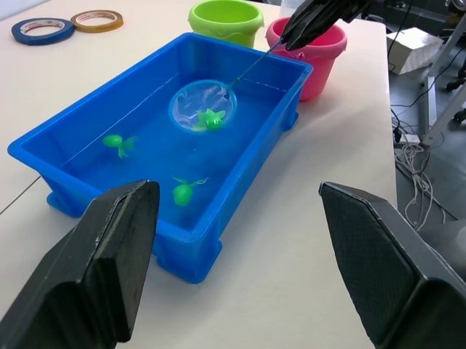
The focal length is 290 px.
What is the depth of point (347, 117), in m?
0.40
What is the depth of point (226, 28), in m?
0.37
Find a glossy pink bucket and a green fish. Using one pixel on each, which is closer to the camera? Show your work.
Glossy pink bucket: at (321, 54), depth ≈ 32.8 cm
Green fish: at (113, 141), depth ≈ 29.2 cm
Comparison: 29.2 < 32.8
Closer to the camera: green fish
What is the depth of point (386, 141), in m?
0.36
